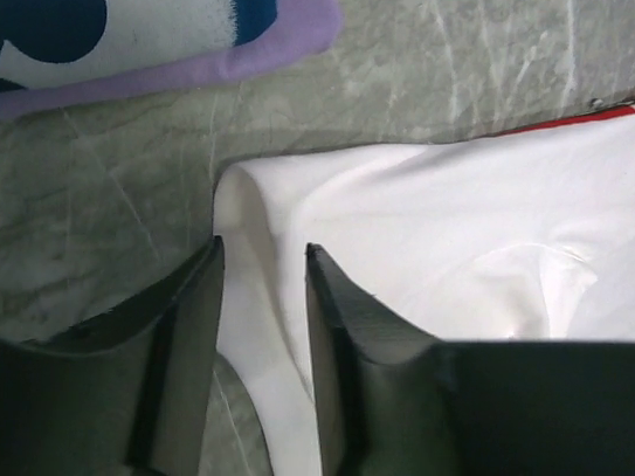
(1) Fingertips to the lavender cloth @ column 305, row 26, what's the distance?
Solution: 8.0 cm
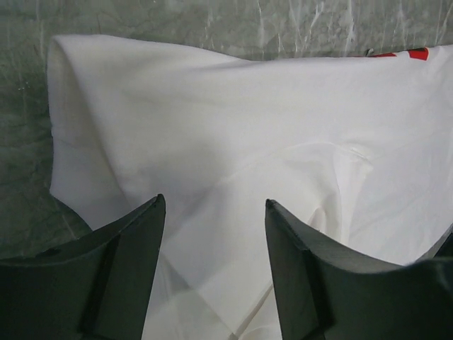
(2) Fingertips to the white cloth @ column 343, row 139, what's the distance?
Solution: 18.3 cm
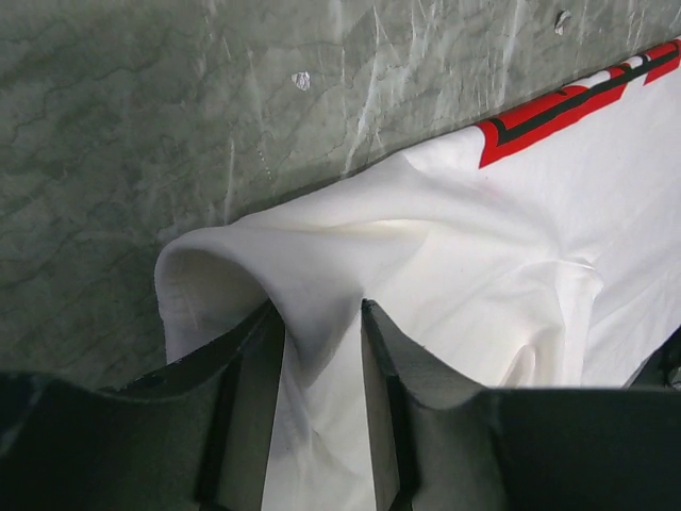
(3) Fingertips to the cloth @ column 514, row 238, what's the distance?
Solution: 14.1 cm
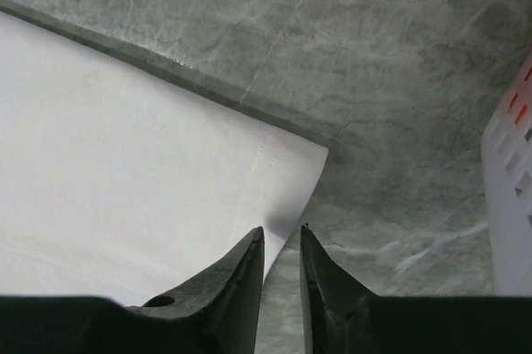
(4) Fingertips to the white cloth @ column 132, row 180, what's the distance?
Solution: 7.7 cm
